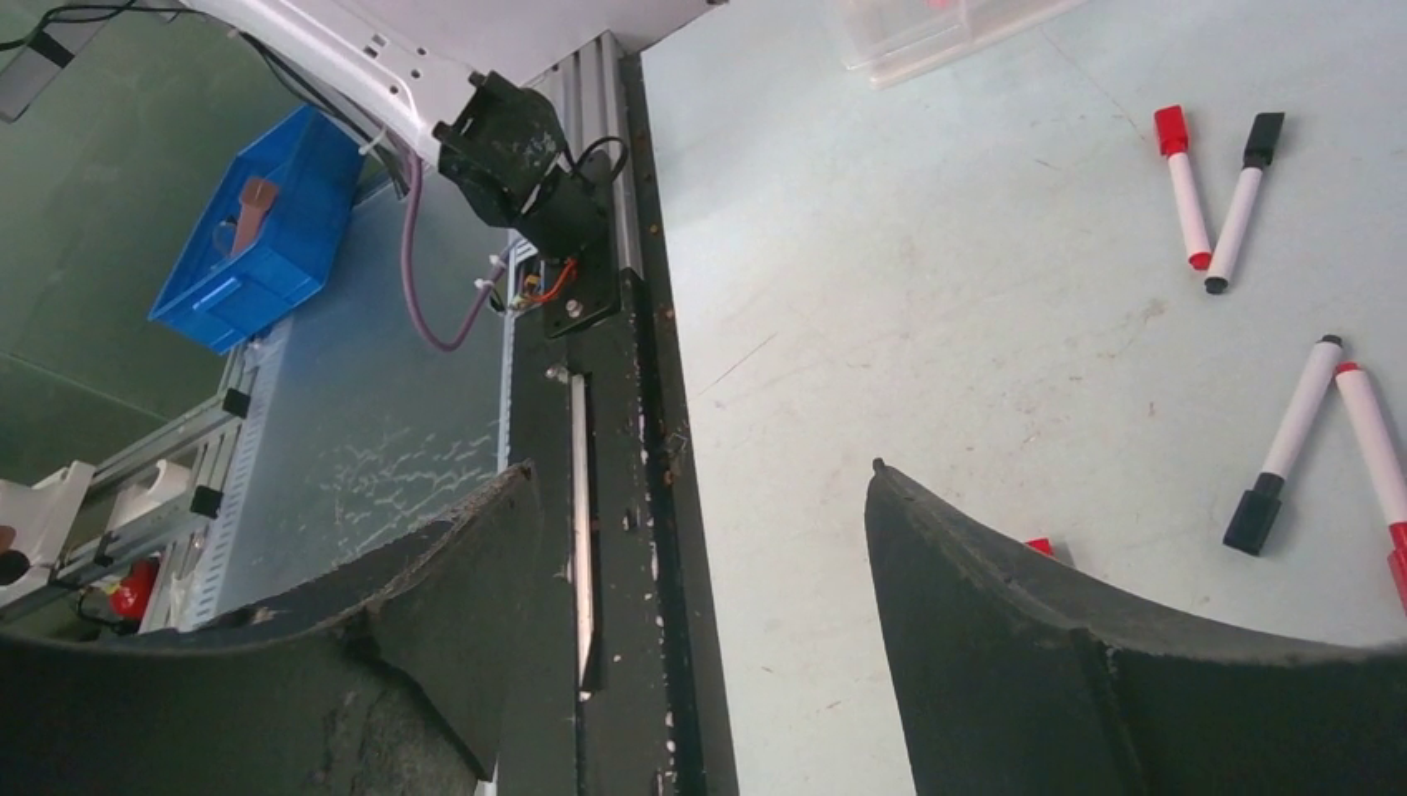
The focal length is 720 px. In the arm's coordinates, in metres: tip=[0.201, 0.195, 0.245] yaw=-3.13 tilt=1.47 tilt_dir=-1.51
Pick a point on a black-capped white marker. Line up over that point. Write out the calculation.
Black-capped white marker: at (1268, 125)
Where the gripper would land: (947, 679)
Gap right in the image ≈ 0.210 m
Gap up in the image ≈ 0.242 m
Image right, in the arm's axes = (cos(yaw), sin(yaw)) = (cos(-3.13), sin(-3.13)) = (-1.000, -0.012)
Image up, in the arm's axes = (-sin(yaw), cos(yaw)) = (0.012, -1.000)
Move = gap right * image right + gap up * image up = 0.210 * (-1.000, -0.012) + 0.242 * (0.012, -1.000) = (-0.207, -0.245) m
New position = tip + move = (0.201, 0.195) + (-0.207, -0.245) = (-0.006, -0.050) m
Length of the move = sqrt((-0.207)^2 + (-0.245)^2) = 0.321 m
Lined up to begin with (within 0.02 m)? 0.321 >= 0.02, so no
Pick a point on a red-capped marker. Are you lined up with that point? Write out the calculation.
Red-capped marker: at (1170, 120)
Where the gripper would land: (947, 679)
Gap right in the image ≈ 0.175 m
Gap up in the image ≈ 0.269 m
Image right, in the arm's axes = (cos(yaw), sin(yaw)) = (cos(-3.13), sin(-3.13)) = (-1.000, -0.012)
Image up, in the arm's axes = (-sin(yaw), cos(yaw)) = (0.012, -1.000)
Move = gap right * image right + gap up * image up = 0.175 * (-1.000, -0.012) + 0.269 * (0.012, -1.000) = (-0.172, -0.271) m
New position = tip + move = (0.201, 0.195) + (-0.172, -0.271) = (0.029, -0.076) m
Length of the move = sqrt((-0.172)^2 + (-0.271)^2) = 0.321 m
Lined up (within 0.02 m)? 0.321 >= 0.02, so no
